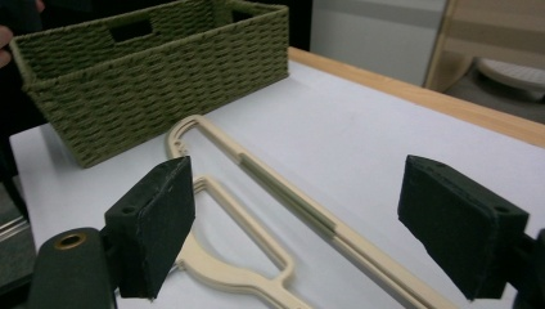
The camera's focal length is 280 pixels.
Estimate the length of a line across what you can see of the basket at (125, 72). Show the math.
Actual size ≈ 36.7 cm
Edges: (35, 105), (285, 50)
Size in the image = √((285 − 35)² + (105 − 50)²) = 256 px
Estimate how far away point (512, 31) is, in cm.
110.0
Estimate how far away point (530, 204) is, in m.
0.272
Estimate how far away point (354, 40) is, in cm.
157.0
